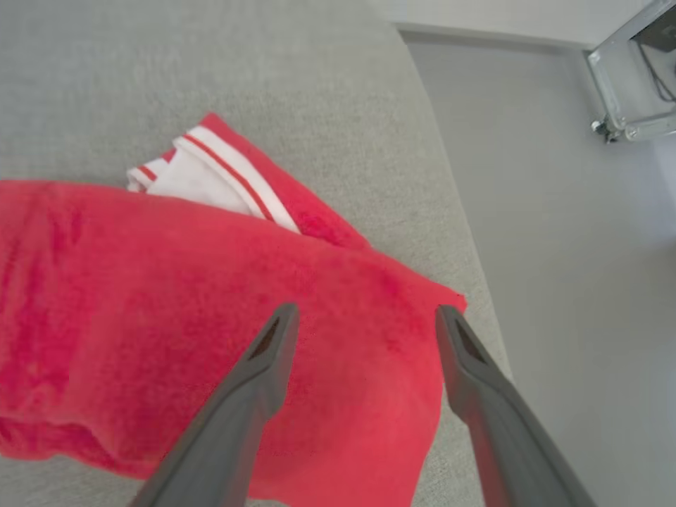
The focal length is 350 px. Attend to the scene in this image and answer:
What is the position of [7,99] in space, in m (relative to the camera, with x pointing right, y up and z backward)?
(-0.178, 0.083, -0.189)

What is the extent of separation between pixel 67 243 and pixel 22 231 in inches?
0.65

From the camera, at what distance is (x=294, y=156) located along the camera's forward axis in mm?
221

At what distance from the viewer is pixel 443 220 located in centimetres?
23.9

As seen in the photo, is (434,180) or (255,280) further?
(434,180)

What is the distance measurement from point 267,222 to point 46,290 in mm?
93

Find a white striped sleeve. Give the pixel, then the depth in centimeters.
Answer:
[213, 177], 18.9 centimeters

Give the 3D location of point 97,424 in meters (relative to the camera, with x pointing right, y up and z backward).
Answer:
(-0.089, -0.063, -0.131)

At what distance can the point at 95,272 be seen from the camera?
0.485 feet

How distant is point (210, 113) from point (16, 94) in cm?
10.3

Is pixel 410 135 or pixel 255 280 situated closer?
pixel 255 280

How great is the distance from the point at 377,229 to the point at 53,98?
0.648ft

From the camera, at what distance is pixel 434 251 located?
23.2 centimetres

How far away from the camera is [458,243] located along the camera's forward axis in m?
0.238

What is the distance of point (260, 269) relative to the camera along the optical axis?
0.547ft

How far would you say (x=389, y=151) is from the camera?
0.782 ft

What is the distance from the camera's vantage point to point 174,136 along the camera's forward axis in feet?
0.675
